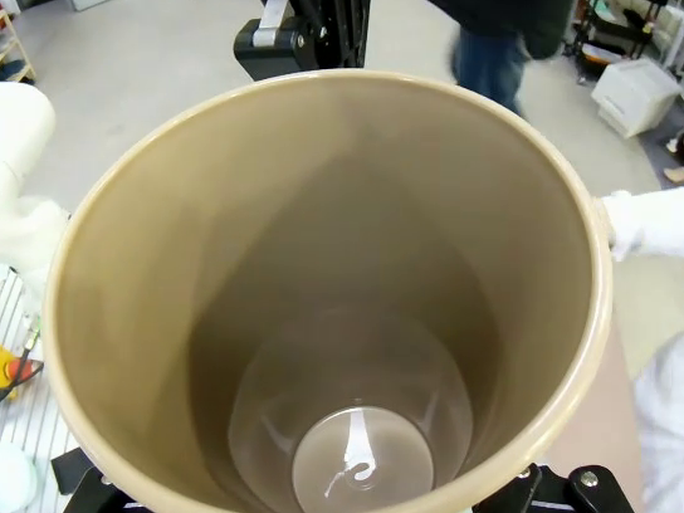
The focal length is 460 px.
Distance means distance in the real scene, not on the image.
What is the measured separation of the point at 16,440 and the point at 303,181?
0.760 meters

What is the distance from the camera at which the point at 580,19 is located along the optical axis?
214.1 cm

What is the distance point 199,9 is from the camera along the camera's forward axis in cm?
280.5

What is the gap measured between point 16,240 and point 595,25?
2.524 meters

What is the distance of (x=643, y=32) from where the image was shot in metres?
1.818

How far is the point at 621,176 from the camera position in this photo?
5.896ft

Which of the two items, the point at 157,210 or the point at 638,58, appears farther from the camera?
the point at 638,58

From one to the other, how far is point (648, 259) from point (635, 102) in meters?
0.788

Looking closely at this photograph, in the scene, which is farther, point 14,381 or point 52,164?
point 52,164

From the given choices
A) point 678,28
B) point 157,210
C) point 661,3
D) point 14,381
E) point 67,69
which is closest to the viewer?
point 157,210

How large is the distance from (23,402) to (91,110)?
216.3 cm

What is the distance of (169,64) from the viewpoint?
2421 millimetres

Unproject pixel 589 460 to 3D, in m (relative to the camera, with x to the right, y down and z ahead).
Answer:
(0.265, 0.217, 0.404)

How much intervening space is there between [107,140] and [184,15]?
1296 millimetres

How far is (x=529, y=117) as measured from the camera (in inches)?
79.33

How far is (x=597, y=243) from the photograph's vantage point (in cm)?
7.5

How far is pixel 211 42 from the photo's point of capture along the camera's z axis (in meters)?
2.517

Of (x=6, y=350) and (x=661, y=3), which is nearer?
(x=6, y=350)

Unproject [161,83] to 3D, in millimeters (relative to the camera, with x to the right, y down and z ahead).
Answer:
(-1015, -980, 2316)

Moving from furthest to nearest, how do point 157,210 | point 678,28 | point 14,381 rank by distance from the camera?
point 678,28
point 14,381
point 157,210

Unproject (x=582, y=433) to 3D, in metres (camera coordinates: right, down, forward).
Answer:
(0.262, 0.190, 0.423)

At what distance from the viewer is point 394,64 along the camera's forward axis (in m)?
2.268

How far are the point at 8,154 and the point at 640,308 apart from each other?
179.7cm
